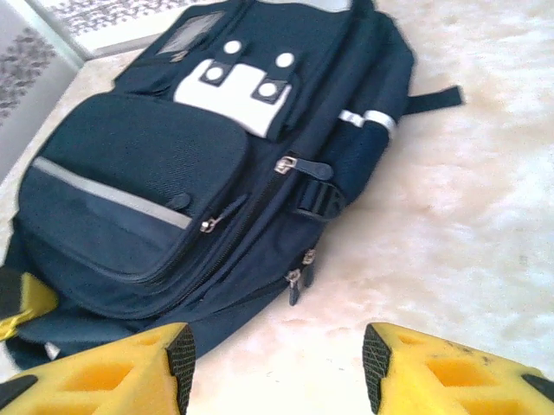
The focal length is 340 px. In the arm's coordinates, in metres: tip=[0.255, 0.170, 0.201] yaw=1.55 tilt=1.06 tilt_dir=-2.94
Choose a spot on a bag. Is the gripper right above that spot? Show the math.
Bag: pixel (179, 199)
Going straight down, the gripper lands at: (378, 392)
Offset right in the image ≈ -0.108 m
Offset up in the image ≈ 0.123 m
Image right, in the arm's axes = (cos(yaw), sin(yaw)) = (cos(1.55), sin(1.55)) = (0.021, 1.000)
Image up, in the arm's axes = (-sin(yaw), cos(yaw)) = (-1.000, 0.021)
Move = offset right · image right + offset up · image up = -0.108 · (0.021, 1.000) + 0.123 · (-1.000, 0.021) = (-0.125, -0.105) m
Goal = tip + move = (0.255, 0.170) + (-0.125, -0.105) = (0.130, 0.065) m
Distance to move = √((-0.125)² + (-0.105)²) = 0.163 m
Lined up (within 0.02 m)? 0.163 ≥ 0.02, so no
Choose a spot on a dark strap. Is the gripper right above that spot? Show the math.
Dark strap: pixel (445, 98)
Going straight down, the gripper lands at: (378, 392)
Offset right in the image ≈ 0.112 m
Offset up in the image ≈ 0.264 m
Image right, in the arm's axes = (cos(yaw), sin(yaw)) = (cos(1.55), sin(1.55)) = (0.021, 1.000)
Image up, in the arm's axes = (-sin(yaw), cos(yaw)) = (-1.000, 0.021)
Move = offset right · image right + offset up · image up = 0.112 · (0.021, 1.000) + 0.264 · (-1.000, 0.021) = (-0.262, 0.118) m
Goal = tip + move = (0.255, 0.170) + (-0.262, 0.118) = (-0.007, 0.288) m
Distance to move = √((-0.262)² + 0.118²) = 0.287 m
Lined up (within 0.02 m)? 0.287 ≥ 0.02, so no
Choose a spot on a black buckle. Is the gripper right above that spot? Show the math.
Black buckle: pixel (322, 203)
Going straight down, the gripper lands at: (378, 392)
Offset right in the image ≈ -0.009 m
Offset up in the image ≈ 0.116 m
Image right, in the arm's axes = (cos(yaw), sin(yaw)) = (cos(1.55), sin(1.55)) = (0.021, 1.000)
Image up, in the arm's axes = (-sin(yaw), cos(yaw)) = (-1.000, 0.021)
Move = offset right · image right + offset up · image up = -0.009 · (0.021, 1.000) + 0.116 · (-1.000, 0.021) = (-0.116, -0.007) m
Goal = tip + move = (0.255, 0.170) + (-0.116, -0.007) = (0.139, 0.163) m
Distance to move = √((-0.116)² + (-0.007)²) = 0.116 m
Lined up (within 0.02 m)? 0.116 ≥ 0.02, so no
